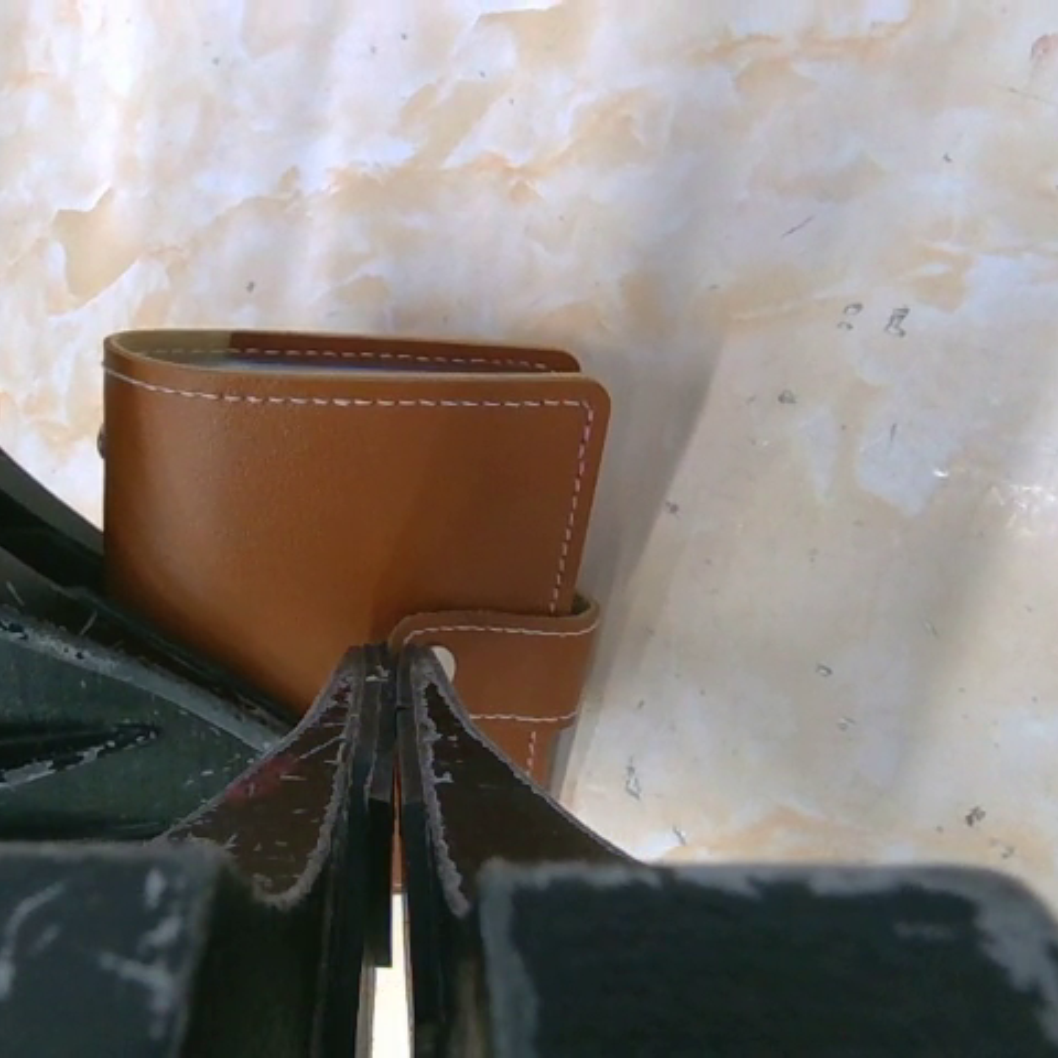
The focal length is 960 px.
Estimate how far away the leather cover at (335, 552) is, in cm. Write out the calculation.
Physical span ~ 7.3 cm
Edges: (105, 538), (578, 568)
Apparent span = sqrt((578 - 105)**2 + (568 - 538)**2) = 474 px
Distance from the camera = focal length * physical span / apparent span = 960 * 7.3 / 474 = 14.8 cm
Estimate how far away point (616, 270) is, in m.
0.17
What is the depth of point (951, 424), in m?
0.14
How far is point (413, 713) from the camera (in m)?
0.11
